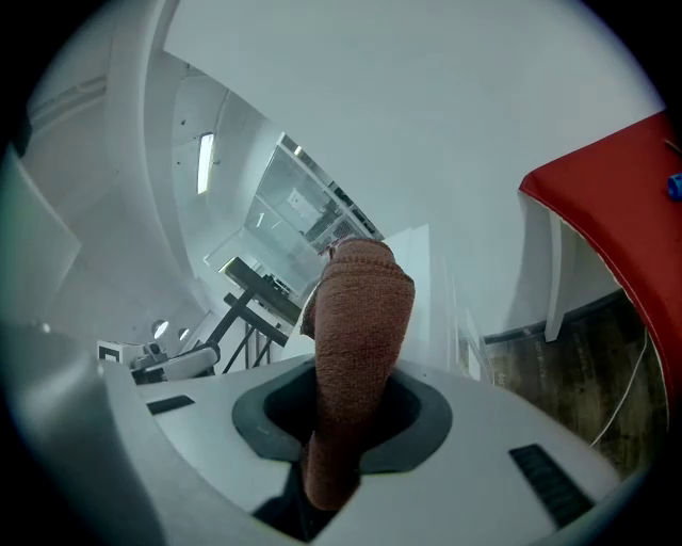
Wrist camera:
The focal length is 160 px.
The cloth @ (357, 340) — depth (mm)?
67 millimetres
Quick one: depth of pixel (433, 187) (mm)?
324 millimetres
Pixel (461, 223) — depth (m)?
0.350 metres
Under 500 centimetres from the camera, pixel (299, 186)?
yes
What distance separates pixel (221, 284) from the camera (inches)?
119.5 inches
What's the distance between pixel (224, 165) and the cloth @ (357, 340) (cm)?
370.4 centimetres
